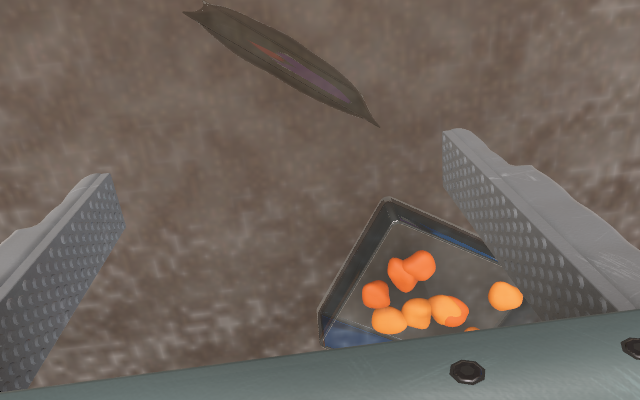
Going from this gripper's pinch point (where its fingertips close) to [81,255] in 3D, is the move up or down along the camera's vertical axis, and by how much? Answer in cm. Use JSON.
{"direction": "down", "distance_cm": 2.6}

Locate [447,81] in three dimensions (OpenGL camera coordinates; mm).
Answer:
(102, 95, -418)

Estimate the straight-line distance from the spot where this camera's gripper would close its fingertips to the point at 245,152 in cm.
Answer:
23.3

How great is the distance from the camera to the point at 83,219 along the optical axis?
0.173 m

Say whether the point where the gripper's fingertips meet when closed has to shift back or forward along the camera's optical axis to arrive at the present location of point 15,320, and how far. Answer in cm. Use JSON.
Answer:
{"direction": "back", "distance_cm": 8.0}

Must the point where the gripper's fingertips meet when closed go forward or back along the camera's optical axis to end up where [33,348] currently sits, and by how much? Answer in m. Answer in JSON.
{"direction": "back", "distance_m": 0.073}

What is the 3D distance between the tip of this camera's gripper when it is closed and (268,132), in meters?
0.226

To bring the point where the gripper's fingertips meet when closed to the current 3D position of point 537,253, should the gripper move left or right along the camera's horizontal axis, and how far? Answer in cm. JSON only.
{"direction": "right", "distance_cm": 6.9}

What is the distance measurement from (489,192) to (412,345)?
3.54 inches

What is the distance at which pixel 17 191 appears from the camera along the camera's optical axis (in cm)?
43.6

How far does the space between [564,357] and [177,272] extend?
44.1 cm

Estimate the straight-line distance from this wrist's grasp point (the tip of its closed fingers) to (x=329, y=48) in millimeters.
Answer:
224

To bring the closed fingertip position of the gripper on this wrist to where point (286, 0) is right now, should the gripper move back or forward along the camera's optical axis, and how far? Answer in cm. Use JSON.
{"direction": "forward", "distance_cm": 17.8}

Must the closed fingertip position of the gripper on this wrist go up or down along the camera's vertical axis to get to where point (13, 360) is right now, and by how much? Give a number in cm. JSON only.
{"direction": "down", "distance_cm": 4.7}

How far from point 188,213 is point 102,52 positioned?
146 mm

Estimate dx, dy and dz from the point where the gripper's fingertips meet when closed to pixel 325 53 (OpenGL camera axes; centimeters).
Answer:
(2.0, 10.5, -19.6)

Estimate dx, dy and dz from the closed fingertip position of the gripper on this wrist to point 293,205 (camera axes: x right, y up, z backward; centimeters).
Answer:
(-0.8, -1.3, -25.0)

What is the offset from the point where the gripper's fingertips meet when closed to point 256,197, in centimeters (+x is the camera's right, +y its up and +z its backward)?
(-4.0, -0.6, -24.4)

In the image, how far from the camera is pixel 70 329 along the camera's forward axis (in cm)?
49.9

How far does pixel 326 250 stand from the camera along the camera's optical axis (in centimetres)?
47.9
